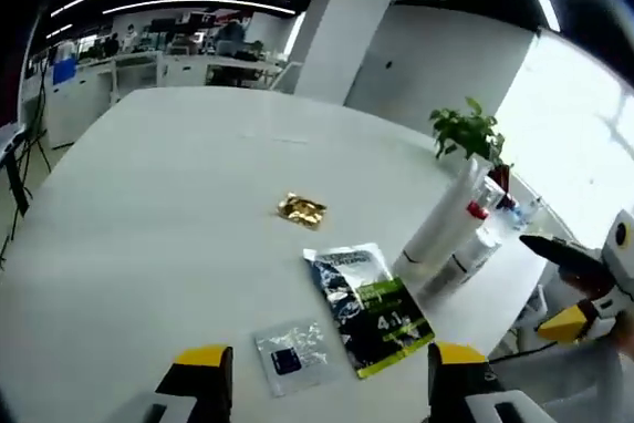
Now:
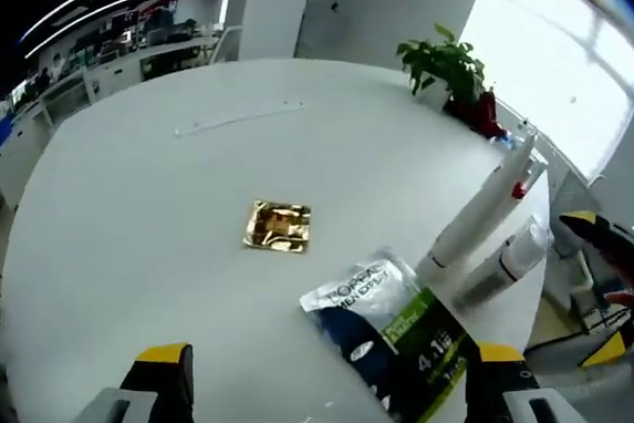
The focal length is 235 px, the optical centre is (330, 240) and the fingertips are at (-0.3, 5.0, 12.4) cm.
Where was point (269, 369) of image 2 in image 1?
[268, 286]
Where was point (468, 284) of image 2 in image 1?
[430, 278]
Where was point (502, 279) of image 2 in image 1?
[455, 270]
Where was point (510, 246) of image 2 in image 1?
[462, 245]
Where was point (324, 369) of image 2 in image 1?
[307, 300]
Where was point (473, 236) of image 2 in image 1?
[434, 235]
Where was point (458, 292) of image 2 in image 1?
[423, 287]
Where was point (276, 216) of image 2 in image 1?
[301, 204]
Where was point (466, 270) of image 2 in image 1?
[430, 269]
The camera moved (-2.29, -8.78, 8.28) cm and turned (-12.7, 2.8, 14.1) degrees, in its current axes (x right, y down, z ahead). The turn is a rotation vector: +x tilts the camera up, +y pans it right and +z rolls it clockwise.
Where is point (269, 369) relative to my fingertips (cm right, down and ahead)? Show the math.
Same point in image 1: (268, 286)
Lens distortion: too large to triangulate
Estimated depth ≈ 15.5 cm
Right of the camera ≈ -4.6 cm
Down from the camera ≈ 9.8 cm
From the fingertips = (right, down, depth) - fingertips = (-4.6, 9.8, 15.5) - (-0.3, 5.0, 12.4) = (-4.3, 4.8, 3.1) cm
Between the fingers? no
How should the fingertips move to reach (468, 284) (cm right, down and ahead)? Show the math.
Same point in image 1: (430, 278)
Lens distortion: noticeable, but triangulation still works here
Corrected for the turn = (430, 278) rotated by (12.7, -2.8, -14.1) degrees = (417, 202)
Parallax in y = 202 - 284 = -82 px
Pixels from centre = 202 - 240 = -38 px
Depth = (focal length * move down - pixels from centre * move ahead) / parallax = (235 * (-8.78) - (-38) * 8.28) / (-82) = (-2063.3 - (-314.64)) / (-82) = -1748.66 / (-82) = 21.3 cm
Right of the camera ≈ 14.6 cm
Down from the camera ≈ 4.6 cm
From the fingertips = (right, down, depth) - fingertips = (14.6, 4.6, 21.3) - (-0.3, 5.0, 12.4) = (14.9, -0.4, 8.9) cm
Between the fingers? no
